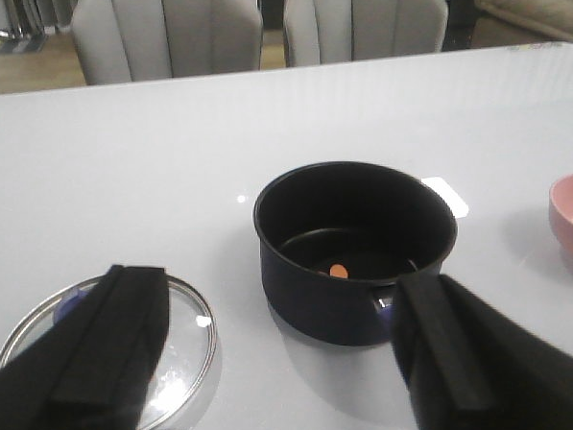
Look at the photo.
[request] What's the 3D distance the spot at pixel 302,283 to the spot at pixel 422,417? Use inches.
[reply] 10.5
[request] Which one's nearer, the spot at pixel 169,110 or the spot at pixel 247,296?
[reply] spot at pixel 247,296
[request] Work out how far the spot at pixel 247,296 is from the spot at pixel 330,28. Use inches.
[reply] 39.8
[request] Quick one: depth of the spot at pixel 440,121? Use inches.
[reply] 28.5
[request] Of the two, the spot at pixel 422,417 and the spot at pixel 424,12, which one is farther back?
[reply] spot at pixel 424,12
[request] the depth at the spot at pixel 302,283? Use inches.
[reply] 14.2
[request] How far are the spot at pixel 440,121 and the spot at pixel 424,12 from each other? Use inches.
[reply] 25.6
[request] What's the camera's distance to the spot at pixel 330,28? Use inches.
[reply] 49.4
